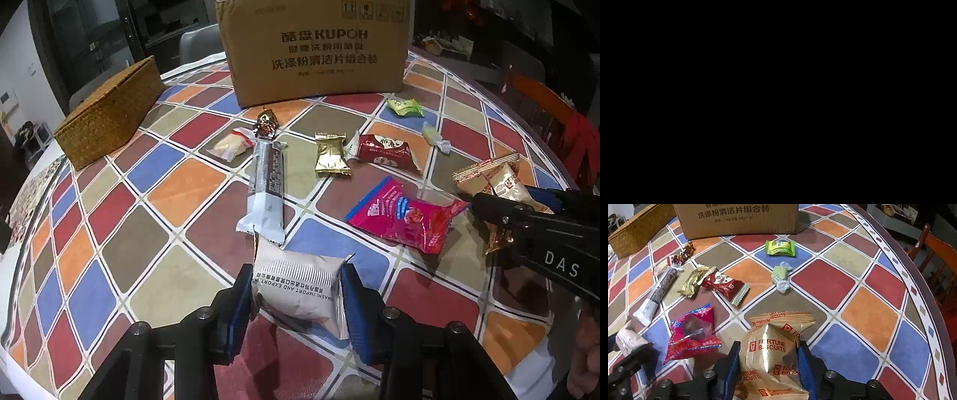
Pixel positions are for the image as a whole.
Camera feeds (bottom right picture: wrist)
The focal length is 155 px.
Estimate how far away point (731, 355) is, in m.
0.09
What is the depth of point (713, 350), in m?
0.14
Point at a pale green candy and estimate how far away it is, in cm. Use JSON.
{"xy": [779, 277], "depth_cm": 18.0}
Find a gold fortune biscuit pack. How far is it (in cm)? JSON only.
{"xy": [772, 363], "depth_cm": 8.3}
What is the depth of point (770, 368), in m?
0.08
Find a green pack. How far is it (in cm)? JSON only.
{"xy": [781, 247], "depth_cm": 21.6}
